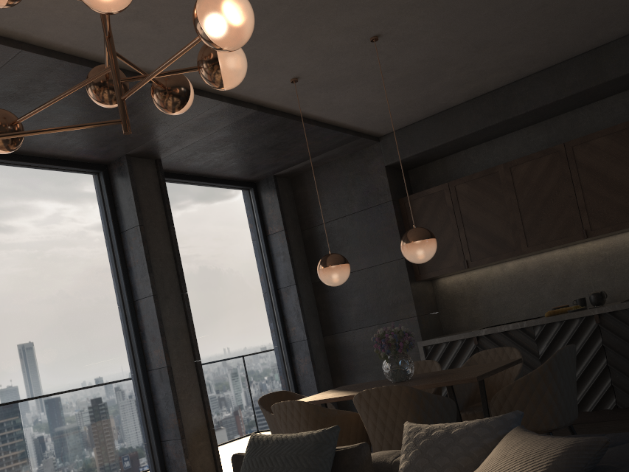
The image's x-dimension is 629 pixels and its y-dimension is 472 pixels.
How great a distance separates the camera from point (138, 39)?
393 centimetres

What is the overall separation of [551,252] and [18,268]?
15.1ft

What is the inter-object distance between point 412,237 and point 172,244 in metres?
2.43

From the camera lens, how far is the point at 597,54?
18.1 ft

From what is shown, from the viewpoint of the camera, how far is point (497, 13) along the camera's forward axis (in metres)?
4.54

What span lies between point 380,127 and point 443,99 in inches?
27.9

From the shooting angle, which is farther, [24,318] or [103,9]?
[24,318]

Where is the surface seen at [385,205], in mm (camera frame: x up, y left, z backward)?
(306, -720, -6677)

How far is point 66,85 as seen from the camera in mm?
4197

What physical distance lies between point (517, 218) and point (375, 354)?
78.2 inches

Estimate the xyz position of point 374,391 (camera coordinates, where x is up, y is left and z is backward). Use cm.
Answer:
(-85, -33, -348)

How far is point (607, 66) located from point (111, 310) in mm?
4540

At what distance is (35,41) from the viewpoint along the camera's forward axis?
373 cm

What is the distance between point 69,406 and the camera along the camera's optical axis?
4847mm

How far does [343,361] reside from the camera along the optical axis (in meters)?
6.95

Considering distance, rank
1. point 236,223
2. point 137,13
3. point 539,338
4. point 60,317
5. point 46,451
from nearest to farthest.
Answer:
point 137,13 → point 46,451 → point 60,317 → point 539,338 → point 236,223

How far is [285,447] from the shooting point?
8.97 feet

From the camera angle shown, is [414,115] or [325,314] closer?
[414,115]

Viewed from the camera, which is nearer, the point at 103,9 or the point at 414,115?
the point at 103,9

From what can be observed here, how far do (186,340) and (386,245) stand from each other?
7.48 ft

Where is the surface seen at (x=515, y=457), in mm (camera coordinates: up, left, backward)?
(-698, -637, -1979)

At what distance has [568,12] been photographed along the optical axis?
4743 mm

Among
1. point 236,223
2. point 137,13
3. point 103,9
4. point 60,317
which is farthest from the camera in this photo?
point 236,223
